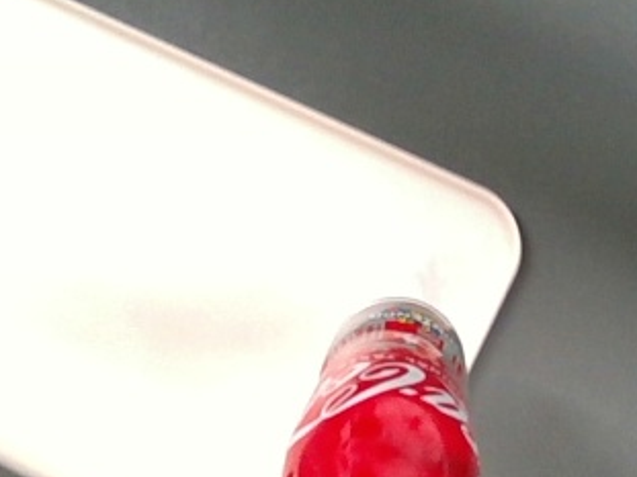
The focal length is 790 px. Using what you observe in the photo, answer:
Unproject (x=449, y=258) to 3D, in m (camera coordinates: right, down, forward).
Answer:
(0.075, 0.012, 0.446)

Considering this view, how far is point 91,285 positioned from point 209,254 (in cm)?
7.5

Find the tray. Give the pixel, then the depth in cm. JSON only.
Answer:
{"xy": [128, 271], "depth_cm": 48.1}

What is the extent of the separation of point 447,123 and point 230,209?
0.440 ft

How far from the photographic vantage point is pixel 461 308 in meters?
0.44

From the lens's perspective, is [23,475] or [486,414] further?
[23,475]

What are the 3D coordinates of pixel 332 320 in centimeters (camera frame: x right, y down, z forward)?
(0.9, 4.8, 45.7)

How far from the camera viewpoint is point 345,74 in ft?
1.52

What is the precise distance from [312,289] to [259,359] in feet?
0.17

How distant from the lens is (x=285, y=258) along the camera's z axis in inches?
18.25

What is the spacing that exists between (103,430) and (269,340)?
0.12 meters

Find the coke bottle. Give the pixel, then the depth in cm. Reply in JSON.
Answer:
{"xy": [381, 465], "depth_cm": 15.9}

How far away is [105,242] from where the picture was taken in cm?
48.4

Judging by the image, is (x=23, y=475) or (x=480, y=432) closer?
(x=480, y=432)

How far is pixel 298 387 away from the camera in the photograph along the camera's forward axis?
0.46 metres

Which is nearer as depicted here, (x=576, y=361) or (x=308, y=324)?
(x=576, y=361)

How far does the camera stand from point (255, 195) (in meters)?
0.47

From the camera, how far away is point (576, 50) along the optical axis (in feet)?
1.44

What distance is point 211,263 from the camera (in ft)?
1.55
